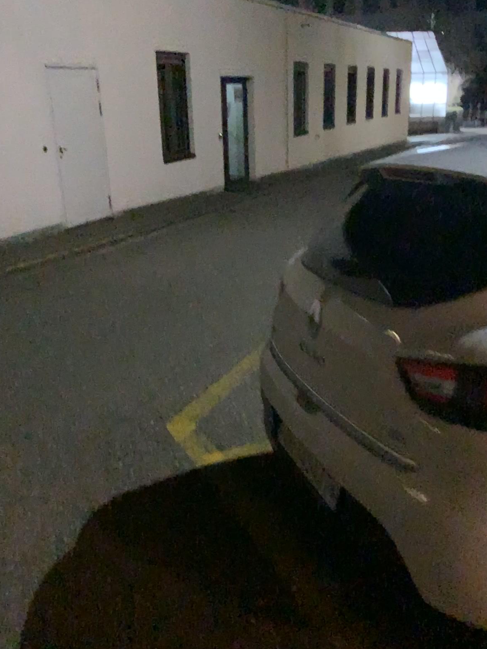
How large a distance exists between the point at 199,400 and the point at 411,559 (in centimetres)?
234

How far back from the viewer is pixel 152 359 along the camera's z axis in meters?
4.53

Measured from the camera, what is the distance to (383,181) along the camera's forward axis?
223 centimetres

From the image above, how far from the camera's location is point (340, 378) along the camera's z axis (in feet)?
6.02

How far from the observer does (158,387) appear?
4.03 metres

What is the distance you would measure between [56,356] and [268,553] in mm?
2780

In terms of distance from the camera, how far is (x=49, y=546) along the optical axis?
253 cm

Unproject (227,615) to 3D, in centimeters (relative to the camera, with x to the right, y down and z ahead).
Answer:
(-5, 93, 211)

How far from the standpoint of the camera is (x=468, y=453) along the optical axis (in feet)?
4.69

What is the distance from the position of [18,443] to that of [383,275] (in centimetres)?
234

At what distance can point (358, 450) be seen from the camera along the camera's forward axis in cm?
174

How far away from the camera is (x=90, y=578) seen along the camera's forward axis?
2336 mm

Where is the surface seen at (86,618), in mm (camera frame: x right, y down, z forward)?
(-500, 942, 2137)

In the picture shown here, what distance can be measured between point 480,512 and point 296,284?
104 cm

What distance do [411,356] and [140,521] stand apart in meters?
1.54

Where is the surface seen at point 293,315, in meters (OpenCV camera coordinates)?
(0.17, -0.03, 2.27)

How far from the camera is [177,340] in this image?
4.88 meters
